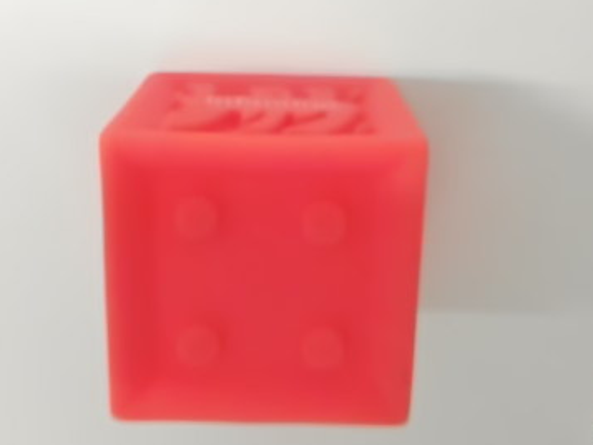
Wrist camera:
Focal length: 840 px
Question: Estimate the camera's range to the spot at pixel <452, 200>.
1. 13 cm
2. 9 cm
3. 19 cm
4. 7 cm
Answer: 3. 19 cm

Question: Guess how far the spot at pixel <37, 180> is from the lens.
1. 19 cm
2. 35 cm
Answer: 1. 19 cm

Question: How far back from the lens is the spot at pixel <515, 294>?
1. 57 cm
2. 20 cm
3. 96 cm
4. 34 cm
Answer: 2. 20 cm

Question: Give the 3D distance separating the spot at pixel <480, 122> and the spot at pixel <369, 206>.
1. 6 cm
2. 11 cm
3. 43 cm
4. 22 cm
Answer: 1. 6 cm

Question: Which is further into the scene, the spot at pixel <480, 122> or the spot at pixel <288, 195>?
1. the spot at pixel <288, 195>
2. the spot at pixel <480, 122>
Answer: 2. the spot at pixel <480, 122>

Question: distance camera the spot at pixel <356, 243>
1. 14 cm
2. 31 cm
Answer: 1. 14 cm

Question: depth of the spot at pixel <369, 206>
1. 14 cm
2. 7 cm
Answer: 1. 14 cm

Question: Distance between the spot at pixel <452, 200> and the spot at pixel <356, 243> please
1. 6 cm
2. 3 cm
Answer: 1. 6 cm

